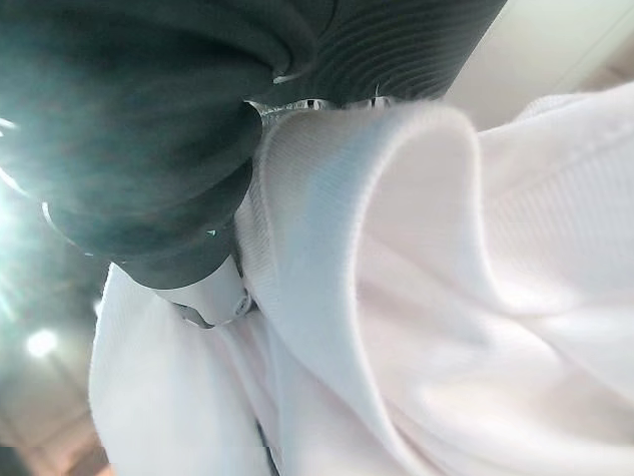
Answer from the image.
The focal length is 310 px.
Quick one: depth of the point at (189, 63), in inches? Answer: About 1.7 inches.
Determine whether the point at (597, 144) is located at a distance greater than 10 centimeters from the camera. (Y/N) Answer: N.
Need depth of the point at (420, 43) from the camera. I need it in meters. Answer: About 0.069 meters.
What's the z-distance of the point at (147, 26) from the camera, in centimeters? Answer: About 3.7 centimeters.
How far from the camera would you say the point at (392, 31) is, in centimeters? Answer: About 6.6 centimeters.
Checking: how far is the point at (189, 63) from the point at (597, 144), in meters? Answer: About 0.081 meters.
